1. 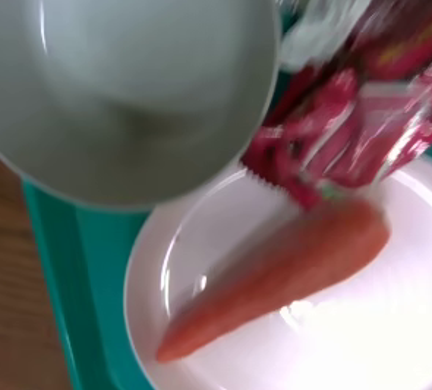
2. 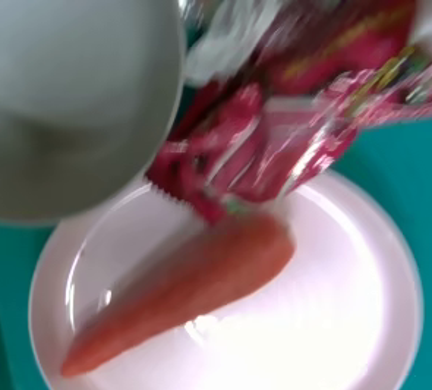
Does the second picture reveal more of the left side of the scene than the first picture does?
no

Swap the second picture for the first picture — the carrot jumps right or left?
right

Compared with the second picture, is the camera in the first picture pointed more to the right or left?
left

